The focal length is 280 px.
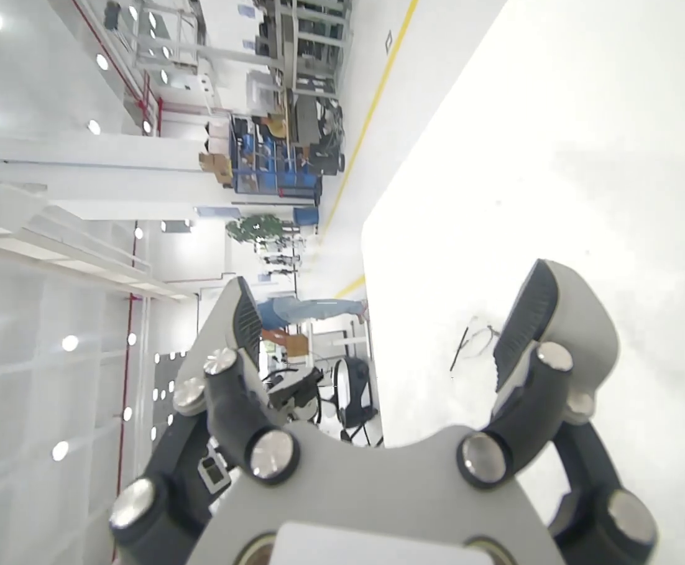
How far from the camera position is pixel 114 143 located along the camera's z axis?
4.827 m

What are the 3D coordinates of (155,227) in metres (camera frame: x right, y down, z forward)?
(-4.048, -1.257, 6.677)

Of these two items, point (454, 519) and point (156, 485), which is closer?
point (454, 519)

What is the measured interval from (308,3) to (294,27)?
289 millimetres

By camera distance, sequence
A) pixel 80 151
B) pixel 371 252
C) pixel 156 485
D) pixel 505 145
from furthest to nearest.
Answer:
pixel 80 151 → pixel 371 252 → pixel 505 145 → pixel 156 485

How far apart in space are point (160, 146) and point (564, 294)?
6.208 meters

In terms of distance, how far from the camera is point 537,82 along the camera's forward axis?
0.206 metres

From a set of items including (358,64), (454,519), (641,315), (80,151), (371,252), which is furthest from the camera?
(80,151)

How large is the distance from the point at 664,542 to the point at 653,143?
243mm

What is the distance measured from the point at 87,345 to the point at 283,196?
13.227 ft

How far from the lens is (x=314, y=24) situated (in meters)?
3.080

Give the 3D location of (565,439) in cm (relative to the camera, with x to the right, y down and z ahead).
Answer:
(6.2, 4.3, 7.2)

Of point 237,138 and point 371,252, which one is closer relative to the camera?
point 371,252

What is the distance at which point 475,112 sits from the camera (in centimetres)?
28.6

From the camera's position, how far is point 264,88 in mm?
3705

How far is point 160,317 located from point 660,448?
7.827 m

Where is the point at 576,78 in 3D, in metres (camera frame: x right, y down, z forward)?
(0.178, -0.155, 0.174)

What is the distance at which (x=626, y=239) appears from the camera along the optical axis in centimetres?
15.6

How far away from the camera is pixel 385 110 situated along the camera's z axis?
2.222 meters

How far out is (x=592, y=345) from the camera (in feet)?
0.229

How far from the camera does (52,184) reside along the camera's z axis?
4.793m

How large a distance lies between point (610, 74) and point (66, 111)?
21.687 ft

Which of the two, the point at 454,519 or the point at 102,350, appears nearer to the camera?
the point at 454,519
